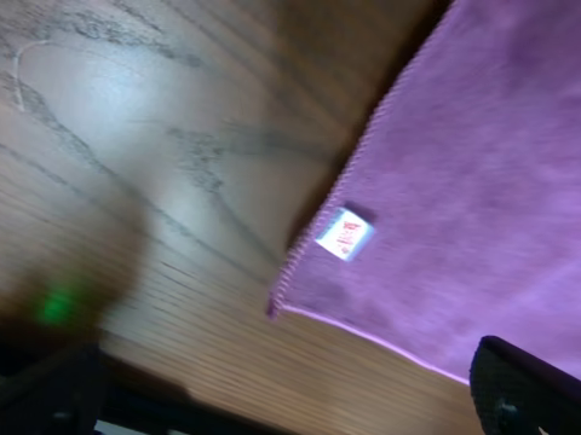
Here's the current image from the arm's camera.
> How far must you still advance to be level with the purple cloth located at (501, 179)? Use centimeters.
9.6
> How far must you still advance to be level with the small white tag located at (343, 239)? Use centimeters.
8.8
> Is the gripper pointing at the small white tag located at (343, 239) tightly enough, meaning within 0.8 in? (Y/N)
N
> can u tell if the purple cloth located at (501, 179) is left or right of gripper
right
